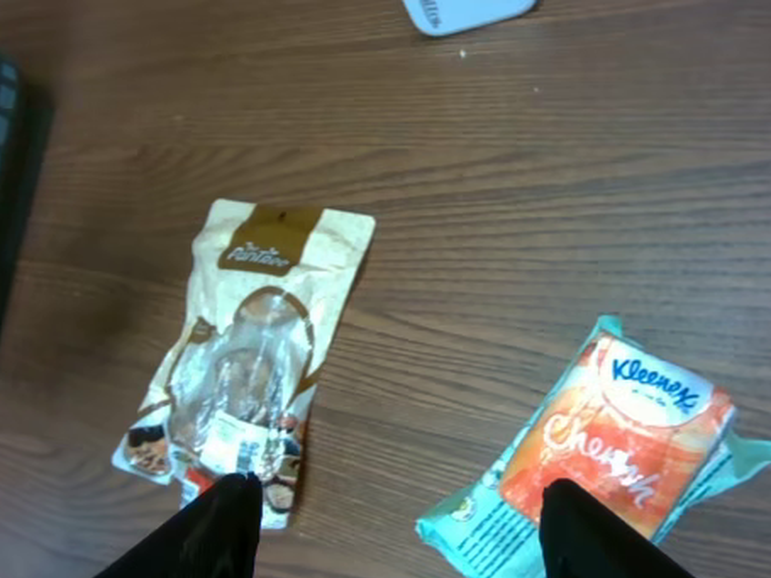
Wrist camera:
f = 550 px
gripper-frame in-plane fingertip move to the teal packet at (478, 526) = right by 3.0 cm and down by 10.4 cm
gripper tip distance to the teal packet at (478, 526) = 14.3 cm
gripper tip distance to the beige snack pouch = 32.9 cm
